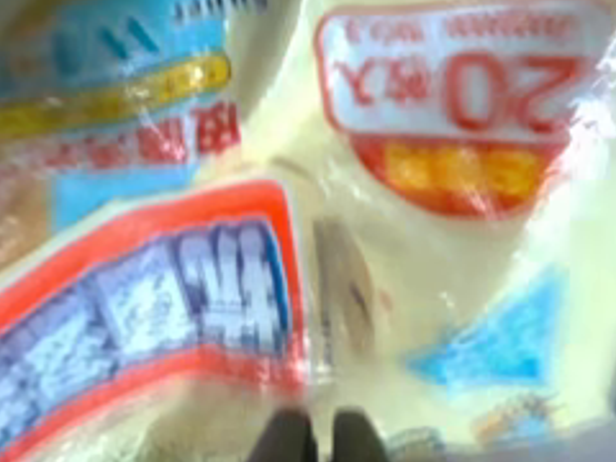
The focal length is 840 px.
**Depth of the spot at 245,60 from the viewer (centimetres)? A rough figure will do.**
Roughly 11cm.

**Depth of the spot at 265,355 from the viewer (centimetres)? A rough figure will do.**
Roughly 14cm.

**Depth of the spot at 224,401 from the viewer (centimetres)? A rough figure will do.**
Roughly 15cm.

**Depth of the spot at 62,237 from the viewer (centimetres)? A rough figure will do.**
Roughly 13cm.

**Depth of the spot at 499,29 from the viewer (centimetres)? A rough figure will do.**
Roughly 11cm.

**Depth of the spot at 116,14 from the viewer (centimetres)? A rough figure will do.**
Roughly 11cm.

